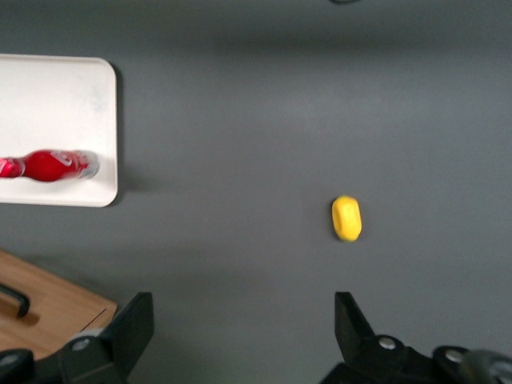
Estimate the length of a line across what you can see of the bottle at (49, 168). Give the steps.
Real size ≈ 4.7 cm
Opposite edges: (49, 150), (49, 181)
Apparent size = 181 - 150 = 31 px
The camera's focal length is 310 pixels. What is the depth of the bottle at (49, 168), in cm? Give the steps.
Depth = focal length · real size / apparent size = 310 · 4.7 / 31 = 47.0 cm
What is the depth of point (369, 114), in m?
0.56
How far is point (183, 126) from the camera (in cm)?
56.4
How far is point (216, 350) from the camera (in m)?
0.61
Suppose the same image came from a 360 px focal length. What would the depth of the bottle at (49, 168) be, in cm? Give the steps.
Depth = focal length · real size / apparent size = 360 · 4.7 / 31 = 54.6 cm
